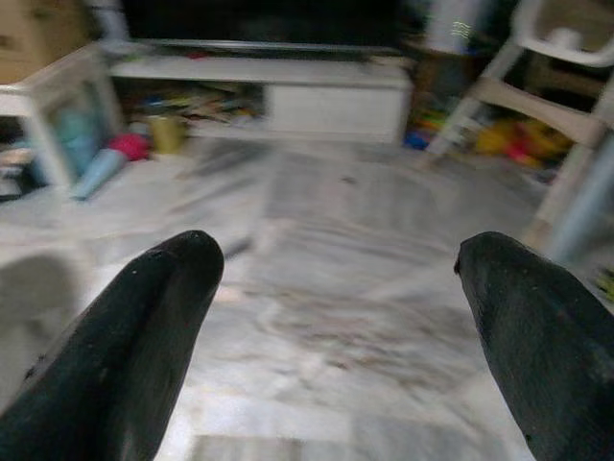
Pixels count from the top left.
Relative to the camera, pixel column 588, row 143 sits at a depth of 1.113 m.
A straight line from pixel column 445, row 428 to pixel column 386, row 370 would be 0.163 m long.
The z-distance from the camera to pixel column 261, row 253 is 1.142 m.
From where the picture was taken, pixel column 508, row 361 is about 0.079 m away.
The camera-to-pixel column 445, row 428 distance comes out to 0.799 m.
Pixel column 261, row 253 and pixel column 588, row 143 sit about 1.002 m from each other.
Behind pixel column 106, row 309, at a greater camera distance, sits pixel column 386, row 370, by 0.813 m.
